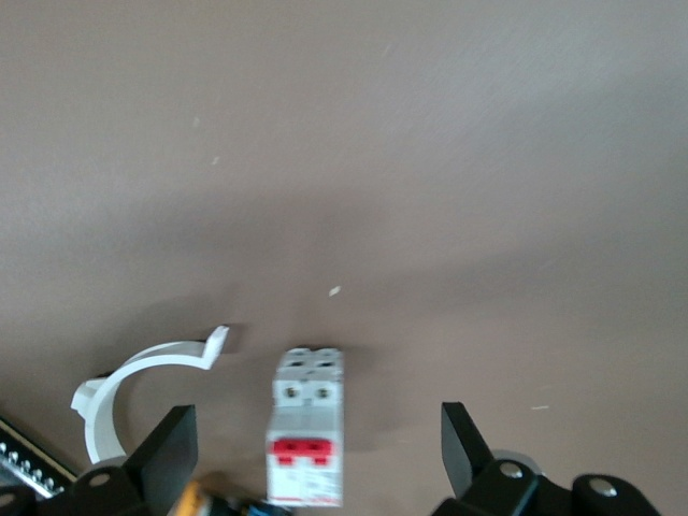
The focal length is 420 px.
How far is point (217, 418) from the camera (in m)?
0.276
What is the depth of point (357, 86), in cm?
22.9
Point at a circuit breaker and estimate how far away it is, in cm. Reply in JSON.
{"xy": [304, 441], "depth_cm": 20.4}
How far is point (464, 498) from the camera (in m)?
0.091
